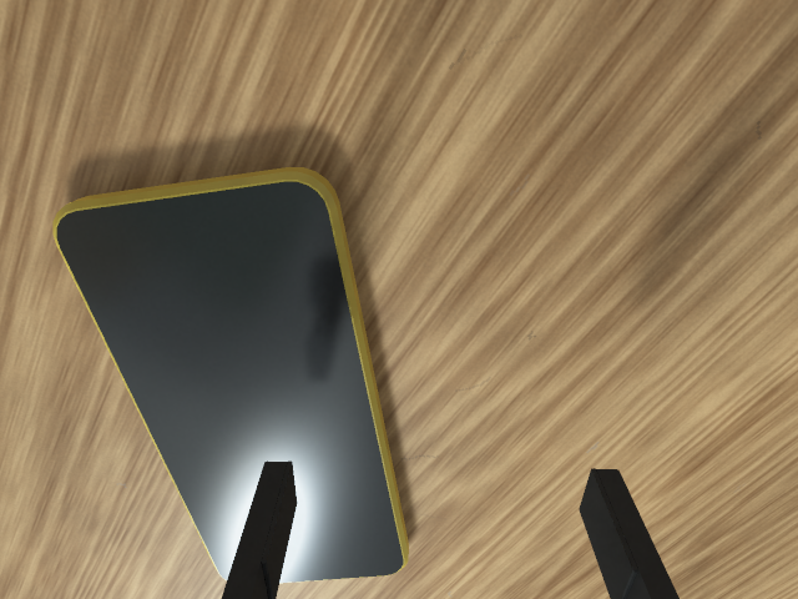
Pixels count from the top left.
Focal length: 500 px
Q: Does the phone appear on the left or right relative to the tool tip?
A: left
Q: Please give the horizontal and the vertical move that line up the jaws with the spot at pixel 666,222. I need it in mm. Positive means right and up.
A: (59, 58)
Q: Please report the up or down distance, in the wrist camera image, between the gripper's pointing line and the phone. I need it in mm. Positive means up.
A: 20
